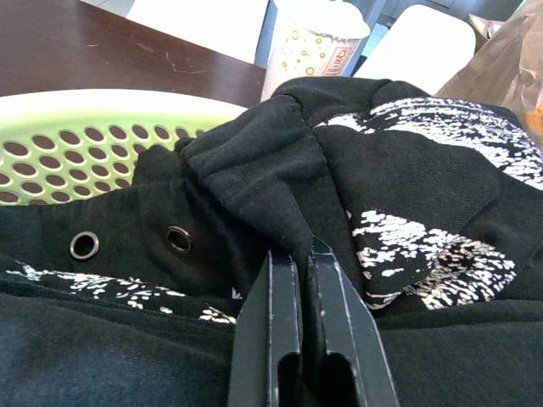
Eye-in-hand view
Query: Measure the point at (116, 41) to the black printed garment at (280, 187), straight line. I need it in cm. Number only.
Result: 50.6
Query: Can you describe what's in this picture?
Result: A gripper pinches a black garment with a white print, with a green basket, a brown tabletop and a patterned cup behind it.
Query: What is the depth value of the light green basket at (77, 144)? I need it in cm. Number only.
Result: 19.7
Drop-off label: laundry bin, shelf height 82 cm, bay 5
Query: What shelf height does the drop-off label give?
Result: 82 cm
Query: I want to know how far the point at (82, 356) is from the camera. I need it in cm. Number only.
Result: 7.1
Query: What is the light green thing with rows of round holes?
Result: A plastic basket
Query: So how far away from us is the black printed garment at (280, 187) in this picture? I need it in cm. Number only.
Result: 10.3
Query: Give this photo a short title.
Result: Gripper holding dark fabric
